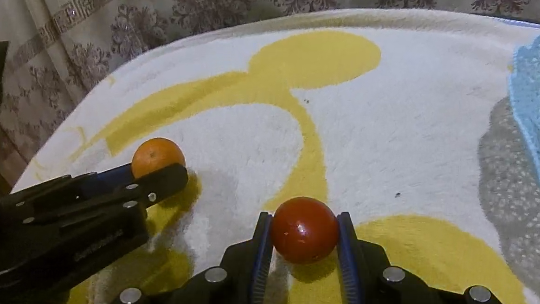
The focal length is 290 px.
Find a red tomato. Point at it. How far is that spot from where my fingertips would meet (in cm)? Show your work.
Where the fingertips would meet: pixel (305, 229), depth: about 12.9 cm
Red tomato: pixel (304, 226), depth: about 10.6 cm
Forward = object depth - fingertip depth = 10.6 - 12.9 = -2.3 cm
Right of the fingertips: about -0.1 cm
Down from the fingertips: about -0.8 cm
Distance = sqrt(forward^2 + right^2 + down^2) = sqrt((-2.3)^2 + (-0.1)^2 + (-0.8)^2) = 2.4 cm
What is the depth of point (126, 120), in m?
0.278
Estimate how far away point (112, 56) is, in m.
0.461
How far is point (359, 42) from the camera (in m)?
0.305
